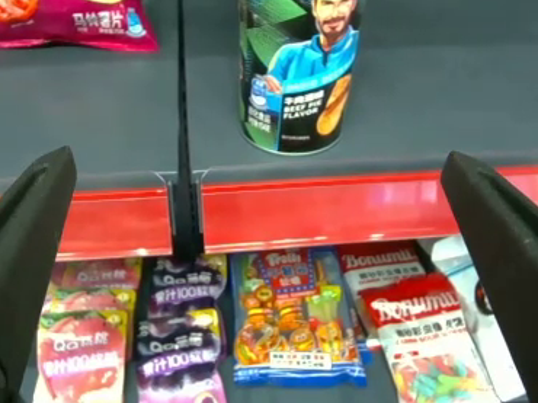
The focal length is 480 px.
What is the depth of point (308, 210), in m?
0.27
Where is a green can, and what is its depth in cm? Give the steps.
Position in the image: (307, 35)
Opposite edges: (240, 36), (359, 36)
Span in the image = 359 - 240 = 119 px
Physical span ≈ 6.1 cm
Depth = focal length × physical span / span in the image = 480 × 6.1 / 119 = 24.6 cm
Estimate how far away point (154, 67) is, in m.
0.36
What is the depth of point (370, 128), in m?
0.30
